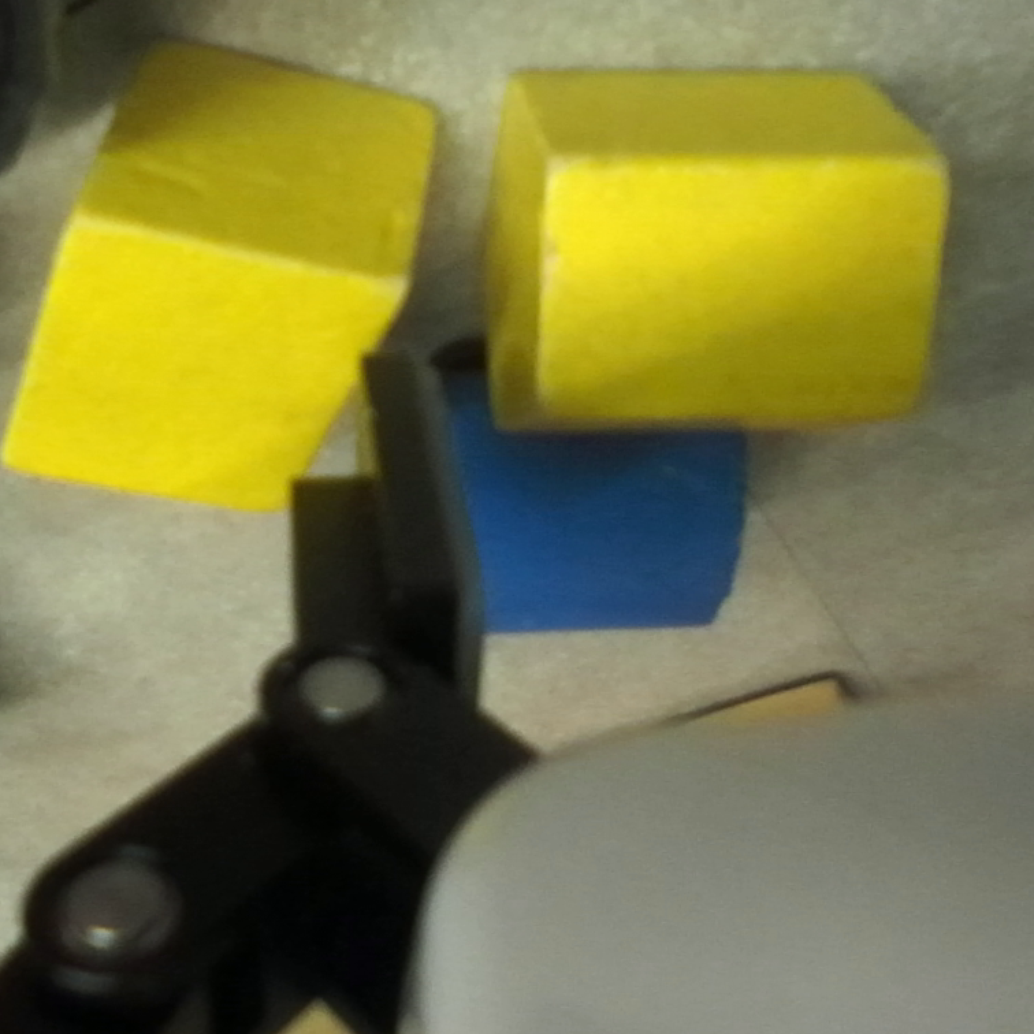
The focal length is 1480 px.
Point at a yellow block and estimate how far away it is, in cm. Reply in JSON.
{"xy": [235, 253], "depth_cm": 13.9}
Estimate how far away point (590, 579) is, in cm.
18.8
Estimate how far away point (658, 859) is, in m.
0.07
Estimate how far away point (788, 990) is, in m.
0.07
